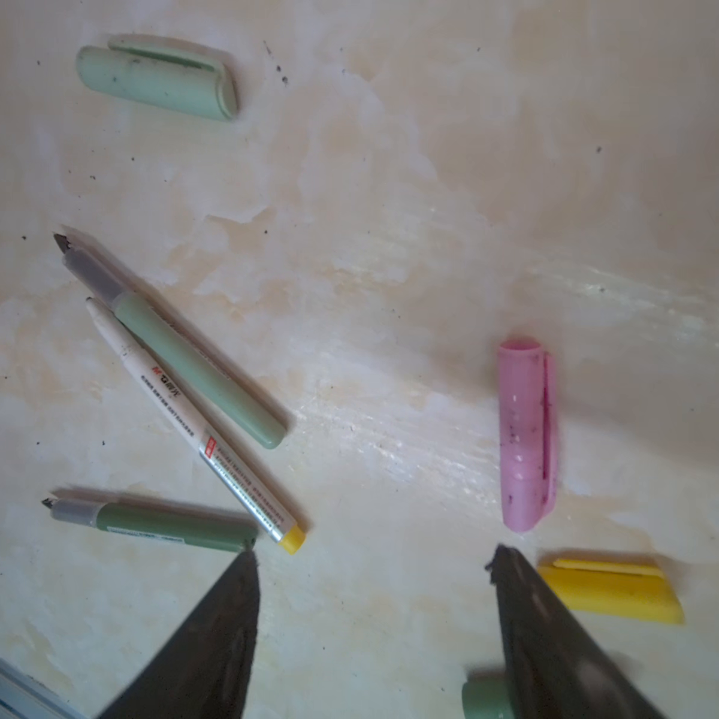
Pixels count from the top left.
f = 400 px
**Judging sizes from this photo as if everything were the same distance away, would you overestimate or underestimate the size of the pink cap located at column 525, row 435 relative to the dark green pen located at column 167, row 527?**
overestimate

**To correct an aim that landed on the yellow cap located at column 610, row 590 when the dark green pen located at column 167, row 527 was the target, which way in the image should it move, right or left?**
left

**If air were blown at the yellow cap located at column 610, row 590 from the photo's middle outward, which way would the yellow cap located at column 610, row 590 be pushed, left or right?**
right

**For the dark green pen located at column 167, row 527 to be kept by the crop, which half of the frame should be trimmed off, right or left?**
right

**If the gripper slid straight sideways into the pale green pen located at column 192, row 368, which side of the pale green pen located at column 192, row 368, as the camera sees it, would take the hit, right or left?**
right

**If a sideways scanning beam hits the pale green pen located at column 192, row 368 after the pink cap located at column 525, row 435, is it travelling toward the left or right?**
left

